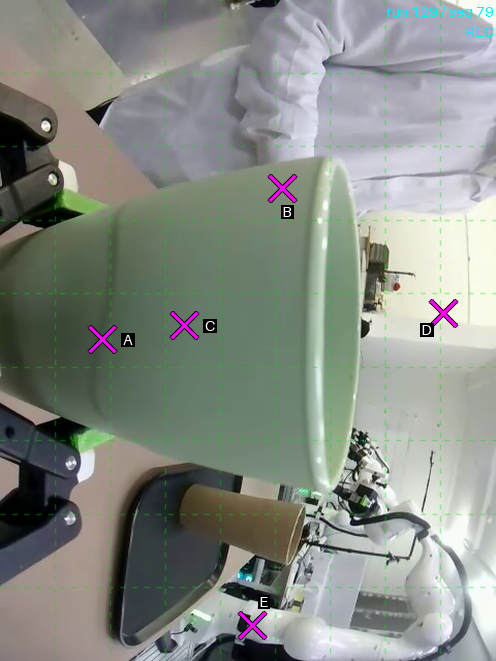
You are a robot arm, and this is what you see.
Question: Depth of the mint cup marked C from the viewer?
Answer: Around 0.063 m.

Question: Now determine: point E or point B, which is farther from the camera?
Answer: Point E.

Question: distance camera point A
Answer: Around 0.073 m.

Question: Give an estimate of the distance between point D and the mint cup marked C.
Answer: Around 4.809 m.

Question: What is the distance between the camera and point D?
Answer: Around 4.161 m.

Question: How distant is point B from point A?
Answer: Around 0.045 m.

